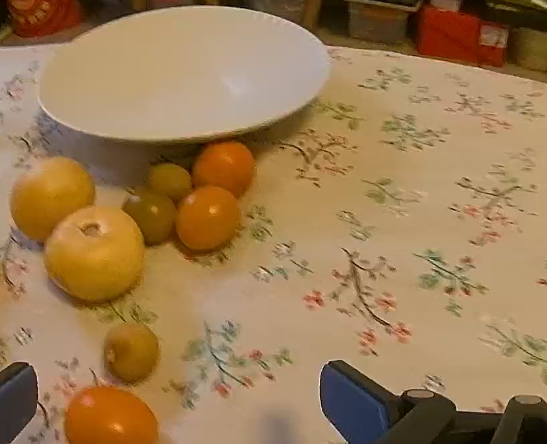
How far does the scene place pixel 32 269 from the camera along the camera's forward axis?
25.5 cm

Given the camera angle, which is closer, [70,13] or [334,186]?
[334,186]

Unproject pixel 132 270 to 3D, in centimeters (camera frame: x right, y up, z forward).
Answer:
(-6.8, -2.4, 23.4)

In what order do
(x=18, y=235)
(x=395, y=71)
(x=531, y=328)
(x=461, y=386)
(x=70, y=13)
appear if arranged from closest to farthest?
(x=461, y=386)
(x=531, y=328)
(x=18, y=235)
(x=395, y=71)
(x=70, y=13)

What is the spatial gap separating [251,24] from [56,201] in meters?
0.24

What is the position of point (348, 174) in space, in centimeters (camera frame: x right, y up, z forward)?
(4.7, 3.0, 31.0)

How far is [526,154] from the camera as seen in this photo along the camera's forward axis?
33.2 centimetres

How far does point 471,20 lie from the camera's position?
1055 millimetres

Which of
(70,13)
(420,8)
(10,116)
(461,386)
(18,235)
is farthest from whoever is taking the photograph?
(70,13)

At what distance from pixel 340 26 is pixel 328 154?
1.02 metres

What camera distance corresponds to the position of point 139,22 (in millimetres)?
401

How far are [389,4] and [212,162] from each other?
980 mm

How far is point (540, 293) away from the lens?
0.24 m

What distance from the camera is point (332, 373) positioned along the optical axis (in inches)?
5.00

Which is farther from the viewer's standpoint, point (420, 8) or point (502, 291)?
point (420, 8)

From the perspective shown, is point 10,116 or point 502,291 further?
point 10,116

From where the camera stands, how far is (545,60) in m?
1.11

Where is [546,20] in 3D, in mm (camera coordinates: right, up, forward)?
(699, 496, 1022)

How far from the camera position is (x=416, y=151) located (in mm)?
328

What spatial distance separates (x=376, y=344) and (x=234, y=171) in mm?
123

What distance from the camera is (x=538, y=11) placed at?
1.01 m

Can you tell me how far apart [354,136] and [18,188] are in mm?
220

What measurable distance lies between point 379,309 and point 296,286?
0.04m
